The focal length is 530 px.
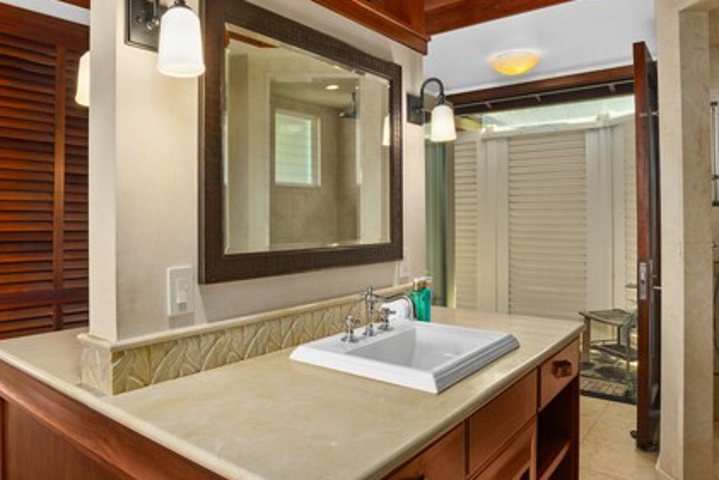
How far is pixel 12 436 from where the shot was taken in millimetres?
1457

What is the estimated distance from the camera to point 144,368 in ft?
4.01

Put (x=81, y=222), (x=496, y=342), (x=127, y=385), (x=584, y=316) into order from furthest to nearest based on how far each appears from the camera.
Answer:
(x=584, y=316) > (x=81, y=222) > (x=496, y=342) > (x=127, y=385)

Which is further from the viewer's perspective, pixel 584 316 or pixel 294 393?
pixel 584 316

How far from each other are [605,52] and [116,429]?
3.30 meters

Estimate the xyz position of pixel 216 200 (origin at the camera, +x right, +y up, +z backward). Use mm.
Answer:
(-391, 107, -1386)

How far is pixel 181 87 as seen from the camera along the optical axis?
4.29ft

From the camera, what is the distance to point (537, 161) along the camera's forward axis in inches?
191

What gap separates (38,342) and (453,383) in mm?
1255

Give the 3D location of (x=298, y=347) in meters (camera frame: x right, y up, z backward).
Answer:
(-0.18, -0.31, -1.51)

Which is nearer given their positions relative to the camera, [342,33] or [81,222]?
[342,33]

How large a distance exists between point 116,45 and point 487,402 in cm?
122

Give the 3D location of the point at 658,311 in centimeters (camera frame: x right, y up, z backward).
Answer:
(149, -36, -285)

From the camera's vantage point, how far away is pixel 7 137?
7.34 ft

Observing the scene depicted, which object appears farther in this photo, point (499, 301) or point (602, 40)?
point (499, 301)

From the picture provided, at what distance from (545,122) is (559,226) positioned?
3.12ft

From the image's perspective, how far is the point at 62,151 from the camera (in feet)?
7.95

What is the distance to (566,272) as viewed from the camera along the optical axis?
4795 millimetres

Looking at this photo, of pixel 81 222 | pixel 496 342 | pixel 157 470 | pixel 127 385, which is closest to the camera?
pixel 157 470

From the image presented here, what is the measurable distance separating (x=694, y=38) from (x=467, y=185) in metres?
2.85

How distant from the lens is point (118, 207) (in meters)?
1.17

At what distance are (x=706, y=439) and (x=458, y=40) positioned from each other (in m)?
2.27

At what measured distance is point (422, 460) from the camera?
104cm
